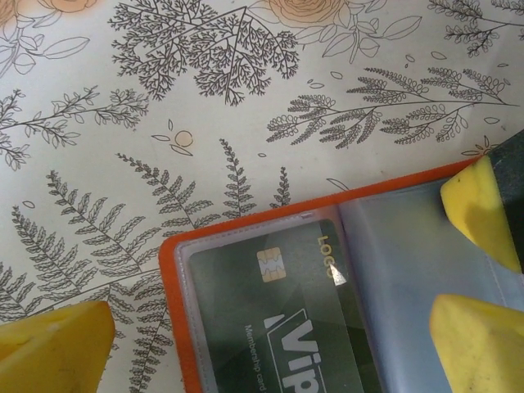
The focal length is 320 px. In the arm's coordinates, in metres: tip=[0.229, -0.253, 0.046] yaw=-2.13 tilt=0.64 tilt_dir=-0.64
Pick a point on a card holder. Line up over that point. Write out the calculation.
Card holder: at (426, 270)
Where the gripper would land: (266, 302)
Gap right in the image ≈ 0.061 m
Gap up in the image ≈ 0.010 m
Image right, in the arm's axes = (cos(yaw), sin(yaw)) = (cos(-2.13), sin(-2.13)) = (-0.531, -0.848)
Image up, in the arm's axes = (-sin(yaw), cos(yaw)) = (0.848, -0.531)
Move = gap right × image right + gap up × image up = 0.061 × (-0.531, -0.848) + 0.010 × (0.848, -0.531) = (-0.024, -0.057) m
Goal = tip + move = (0.229, -0.253) + (-0.024, -0.057) = (0.205, -0.310) m
Length of the move = √((-0.024)² + (-0.057)²) = 0.062 m
Lined up before moving (within 0.02 m)? 0.062 ≥ 0.02, so no
